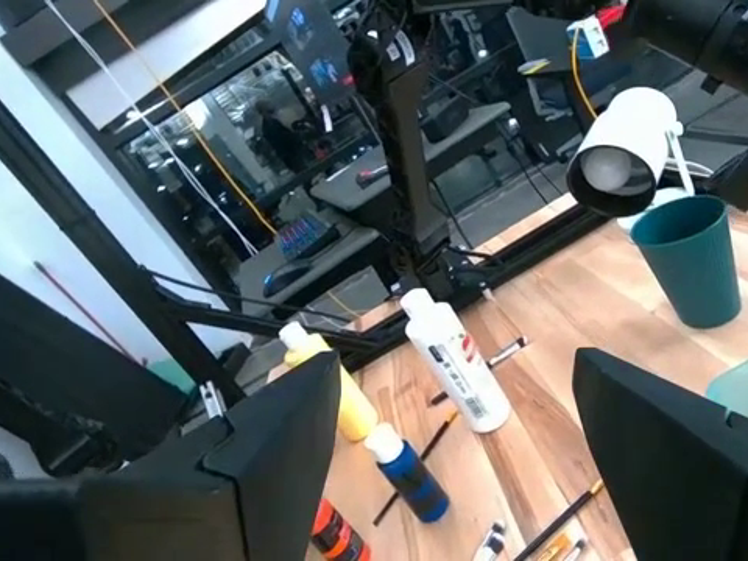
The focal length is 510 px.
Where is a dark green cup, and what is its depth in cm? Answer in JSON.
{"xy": [686, 251], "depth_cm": 42.9}
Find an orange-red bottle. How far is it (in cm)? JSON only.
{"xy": [337, 539], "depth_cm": 43.4}
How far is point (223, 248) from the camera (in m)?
3.688
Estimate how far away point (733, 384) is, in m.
0.335
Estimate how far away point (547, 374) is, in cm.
53.9
